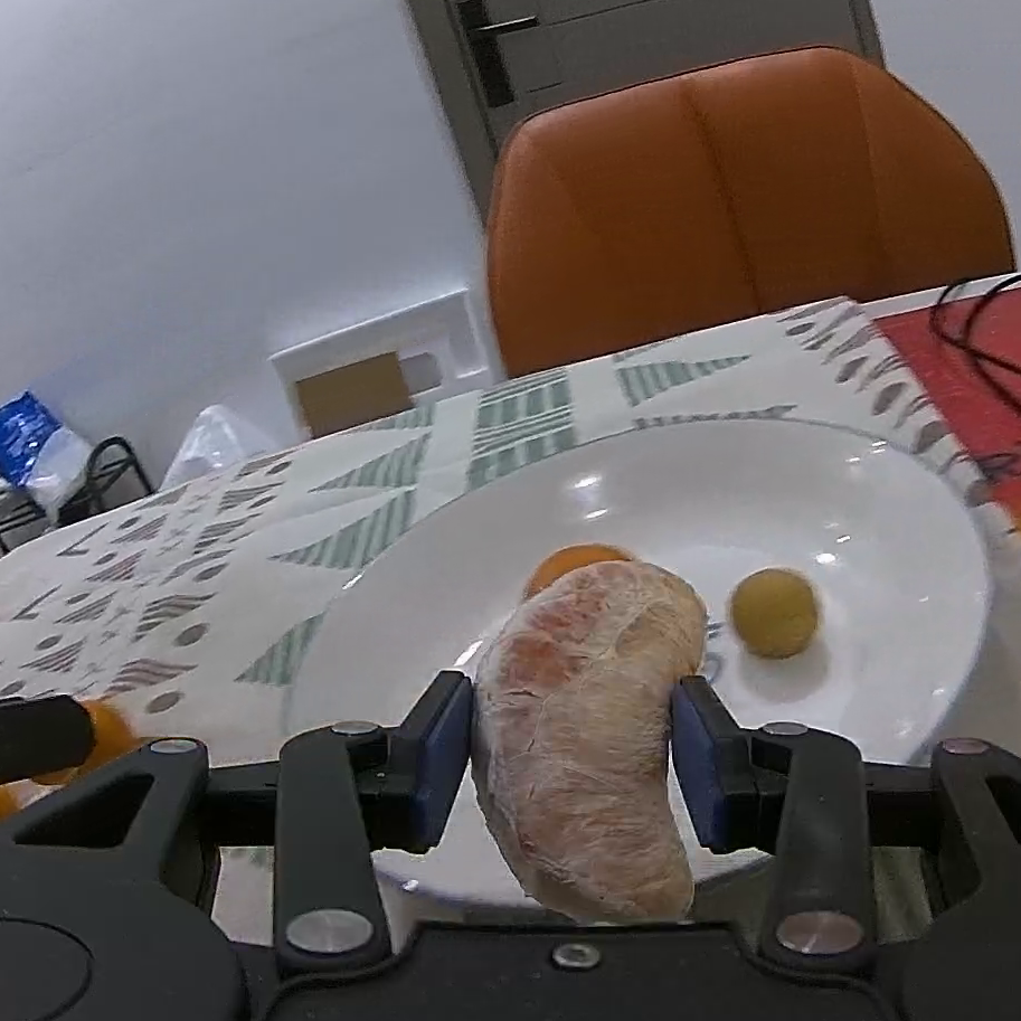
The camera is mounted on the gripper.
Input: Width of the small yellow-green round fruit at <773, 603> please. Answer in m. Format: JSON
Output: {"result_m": 0.025}
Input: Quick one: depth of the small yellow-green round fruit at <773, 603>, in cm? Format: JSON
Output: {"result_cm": 22.9}
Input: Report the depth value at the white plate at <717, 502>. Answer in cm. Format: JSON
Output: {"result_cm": 28.9}
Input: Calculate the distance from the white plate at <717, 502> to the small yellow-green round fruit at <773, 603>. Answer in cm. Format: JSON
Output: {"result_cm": 6.7}
